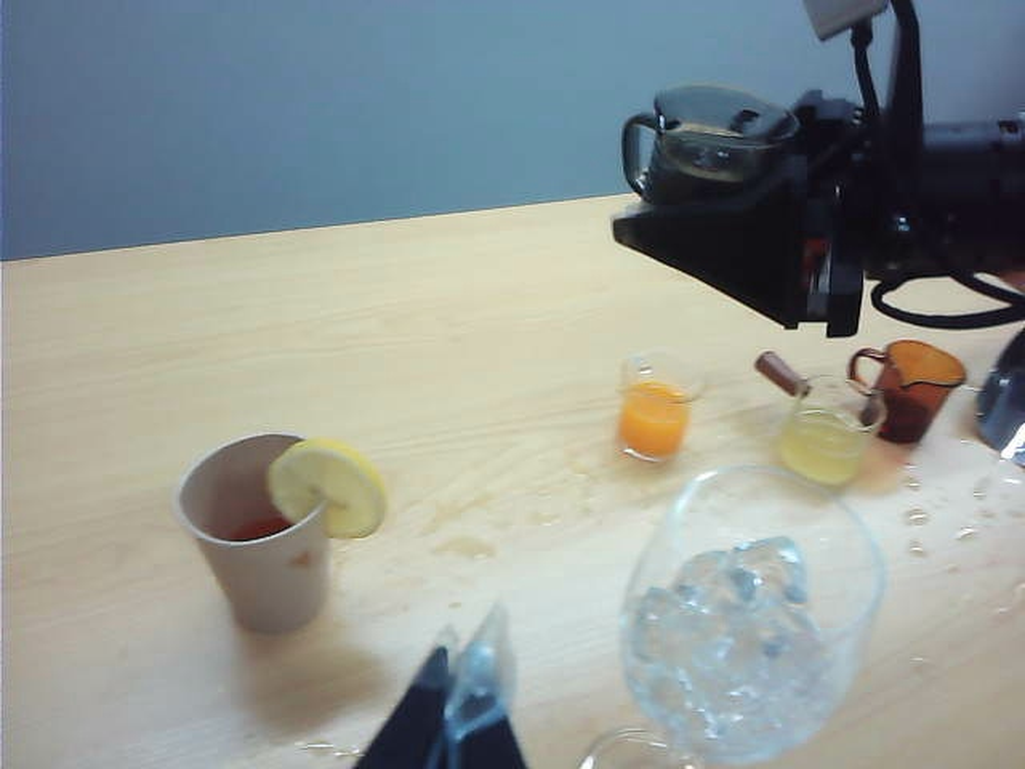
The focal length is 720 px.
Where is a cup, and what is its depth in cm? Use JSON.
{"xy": [268, 561], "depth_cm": 35.3}
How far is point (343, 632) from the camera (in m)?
0.409
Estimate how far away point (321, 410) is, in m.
0.547
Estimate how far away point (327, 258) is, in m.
0.719
